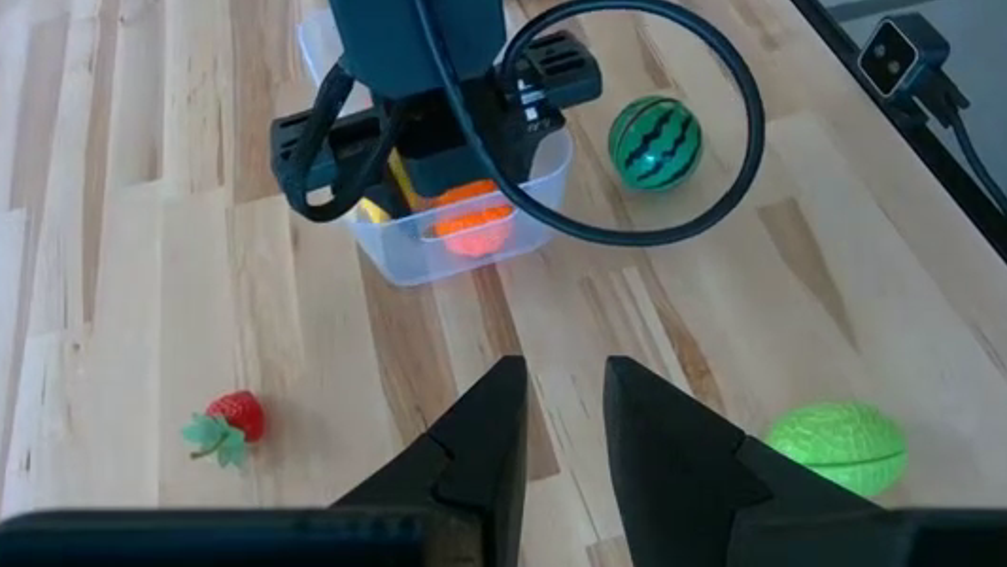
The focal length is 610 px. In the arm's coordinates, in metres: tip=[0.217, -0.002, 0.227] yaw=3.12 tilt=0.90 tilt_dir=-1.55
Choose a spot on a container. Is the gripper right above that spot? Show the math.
Container: pixel (460, 237)
Where the gripper would land: (570, 565)
Error right in the picture ≈ -0.059 m
Error up in the picture ≈ 0.174 m
Picture right, in the arm's axes = (cos(yaw), sin(yaw)) = (cos(3.12), sin(3.12)) = (-1.000, 0.022)
Picture up, in the arm's axes = (-sin(yaw), cos(yaw)) = (-0.022, -1.000)
Move = error right × picture right + error up × picture up = -0.059 × (-1.000, 0.022) + 0.174 × (-0.022, -1.000) = (0.055, -0.175) m
New position = tip + move = (0.217, -0.002) + (0.055, -0.175) = (0.272, -0.177) m
Length of the move = √(0.055² + (-0.175)²) = 0.183 m
Lined up (within 0.02 m)? 0.183 ≥ 0.02, so no
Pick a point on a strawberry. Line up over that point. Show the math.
Strawberry: pixel (223, 428)
Where the gripper would land: (570, 565)
Error right in the picture ≈ -0.185 m
Error up in the picture ≈ 0.065 m
Picture right, in the arm's axes = (cos(yaw), sin(yaw)) = (cos(3.12), sin(3.12)) = (-1.000, 0.022)
Picture up, in the arm's axes = (-sin(yaw), cos(yaw)) = (-0.022, -1.000)
Move = error right × picture right + error up × picture up = -0.185 × (-1.000, 0.022) + 0.065 × (-0.022, -1.000) = (0.184, -0.069) m
New position = tip + move = (0.217, -0.002) + (0.184, -0.069) = (0.401, -0.071) m
Length of the move = √(0.184² + (-0.069)²) = 0.197 m
Lined up already (within 0.02 m)? 0.197 ≥ 0.02, so no
